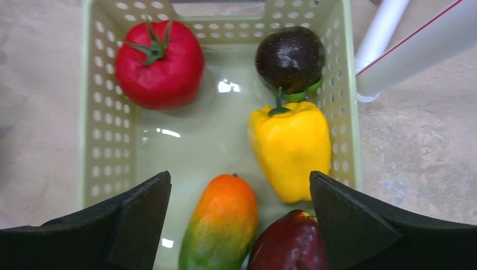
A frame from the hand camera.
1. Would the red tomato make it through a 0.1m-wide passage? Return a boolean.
True
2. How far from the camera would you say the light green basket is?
Looks like 0.259m.
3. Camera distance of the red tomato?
It's about 0.199m away.
